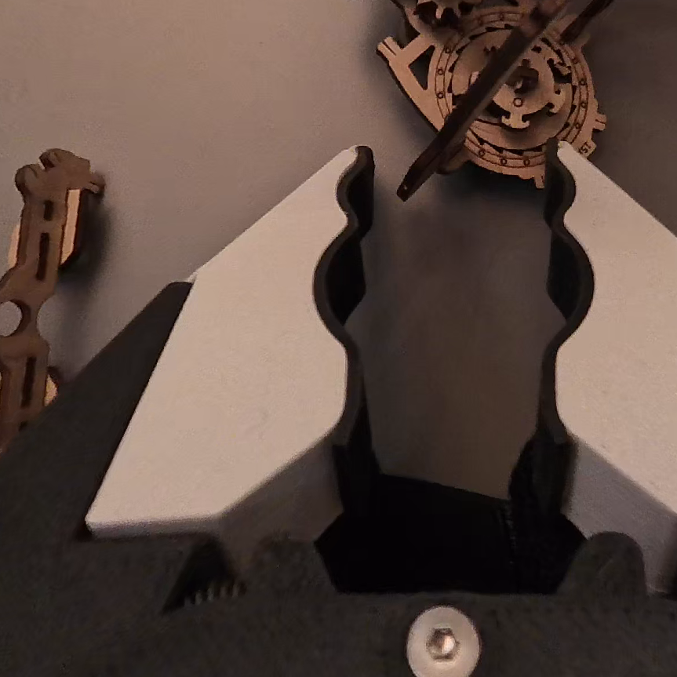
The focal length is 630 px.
Which one's nearer, the surface at column 121, row 646 or the surface at column 474, row 303? Answer: the surface at column 121, row 646
For the surface at column 162, row 528 and the surface at column 56, row 254, whose distance to the camera is larger? Answer: The surface at column 56, row 254 is the more distant one.
Can you tell how far the surface at column 469, row 31 is from the camera? Answer in centimetres. Answer: 13.8 centimeters, roughly.
Where along the depth axis is the surface at column 61, row 271, counting from the camera? Answer in centimetres. Answer: That's 16.6 centimeters.
Guess how far the surface at column 96, row 174 is from the lens. Answer in centimetres. Answer: It's 16.5 centimeters away.
